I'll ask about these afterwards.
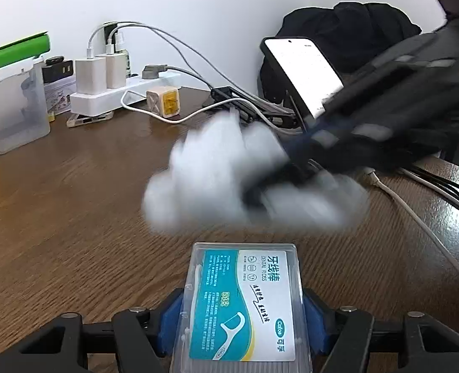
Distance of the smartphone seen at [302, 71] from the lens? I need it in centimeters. ~29.1 cm.
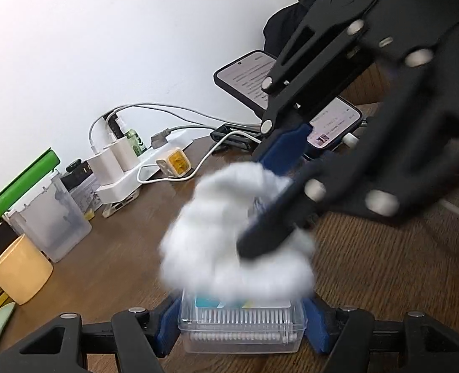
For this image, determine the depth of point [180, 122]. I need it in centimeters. ~81.6 cm.
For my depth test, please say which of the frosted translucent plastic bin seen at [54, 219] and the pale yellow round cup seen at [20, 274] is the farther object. The frosted translucent plastic bin.
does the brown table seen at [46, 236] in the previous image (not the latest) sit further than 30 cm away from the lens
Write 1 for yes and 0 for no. 0
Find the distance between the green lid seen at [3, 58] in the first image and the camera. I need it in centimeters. ~32.2 cm.
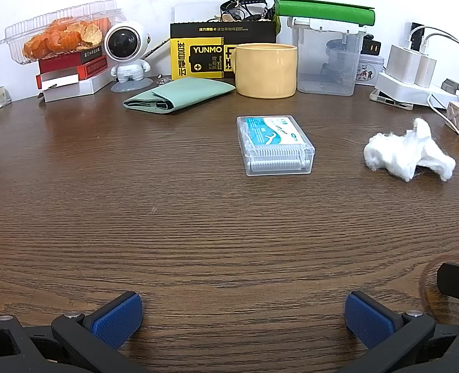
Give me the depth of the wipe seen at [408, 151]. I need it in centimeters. ~24.2 cm.
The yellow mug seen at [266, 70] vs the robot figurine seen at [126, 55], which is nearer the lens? The yellow mug.
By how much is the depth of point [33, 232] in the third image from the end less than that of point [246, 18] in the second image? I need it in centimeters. 73.8 cm.
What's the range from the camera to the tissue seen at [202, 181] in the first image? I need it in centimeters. ~14.8 cm.
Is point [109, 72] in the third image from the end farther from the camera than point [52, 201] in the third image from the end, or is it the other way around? Point [109, 72] in the third image from the end.
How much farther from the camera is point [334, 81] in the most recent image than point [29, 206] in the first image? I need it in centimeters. 21.2 cm.
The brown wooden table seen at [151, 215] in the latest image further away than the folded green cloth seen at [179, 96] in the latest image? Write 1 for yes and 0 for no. 0
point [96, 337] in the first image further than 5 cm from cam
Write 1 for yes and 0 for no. 1
